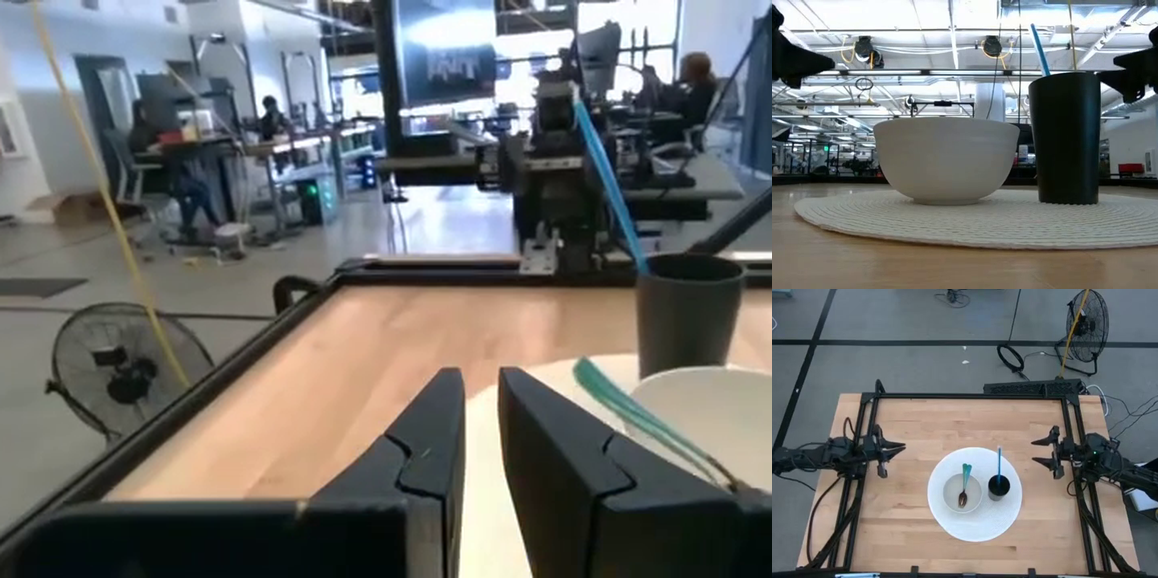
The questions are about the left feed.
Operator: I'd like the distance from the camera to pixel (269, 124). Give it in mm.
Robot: 5004
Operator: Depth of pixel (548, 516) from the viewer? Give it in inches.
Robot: 2.9
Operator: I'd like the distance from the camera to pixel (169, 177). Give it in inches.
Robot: 186.8
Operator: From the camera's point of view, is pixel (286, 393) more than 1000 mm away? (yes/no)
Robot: No
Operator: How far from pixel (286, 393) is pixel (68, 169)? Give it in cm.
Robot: 633.4
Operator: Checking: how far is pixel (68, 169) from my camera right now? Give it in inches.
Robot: 227.9
